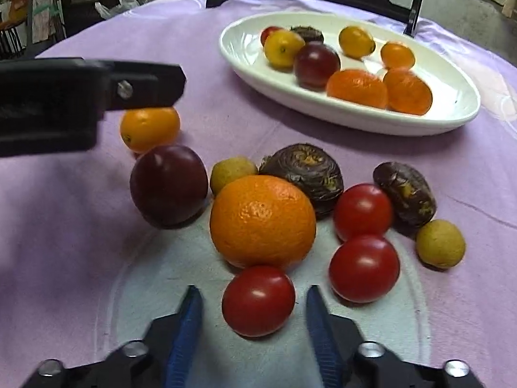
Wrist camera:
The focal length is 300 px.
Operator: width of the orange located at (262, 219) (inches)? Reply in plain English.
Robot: Looks like 1.7 inches.
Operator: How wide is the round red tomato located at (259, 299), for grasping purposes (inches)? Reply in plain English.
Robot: Probably around 1.2 inches.
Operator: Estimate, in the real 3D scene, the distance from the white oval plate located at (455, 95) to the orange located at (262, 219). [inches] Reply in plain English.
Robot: Approximately 10.3 inches.
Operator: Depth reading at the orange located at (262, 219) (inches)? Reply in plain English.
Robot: Maybe 4.4 inches.
